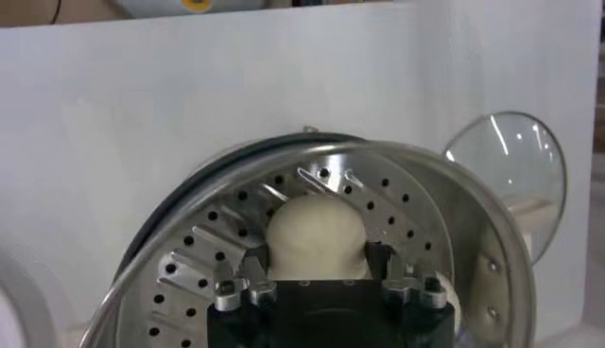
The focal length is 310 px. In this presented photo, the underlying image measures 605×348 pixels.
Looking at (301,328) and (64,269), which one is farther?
(64,269)

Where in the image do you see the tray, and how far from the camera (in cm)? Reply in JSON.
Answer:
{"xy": [190, 273], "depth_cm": 21.8}

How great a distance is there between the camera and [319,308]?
0.144 meters

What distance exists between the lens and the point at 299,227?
23.0 cm

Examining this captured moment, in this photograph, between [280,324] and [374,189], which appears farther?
[374,189]

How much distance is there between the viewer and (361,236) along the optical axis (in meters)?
0.237

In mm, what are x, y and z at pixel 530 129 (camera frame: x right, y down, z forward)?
(358, -80, 488)

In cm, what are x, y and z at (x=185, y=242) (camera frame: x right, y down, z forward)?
(-8.2, 4.3, 21.3)

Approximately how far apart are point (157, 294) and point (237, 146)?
18.4 centimetres

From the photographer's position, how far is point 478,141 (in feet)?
1.505

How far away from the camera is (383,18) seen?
384mm

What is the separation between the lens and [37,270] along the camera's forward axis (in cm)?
31.5

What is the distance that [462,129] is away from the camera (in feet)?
1.466

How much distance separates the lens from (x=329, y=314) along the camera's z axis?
0.460 feet

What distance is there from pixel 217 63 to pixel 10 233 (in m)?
0.265

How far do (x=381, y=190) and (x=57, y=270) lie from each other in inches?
13.29

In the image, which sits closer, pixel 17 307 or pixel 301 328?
pixel 301 328

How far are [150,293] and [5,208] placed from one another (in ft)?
0.689
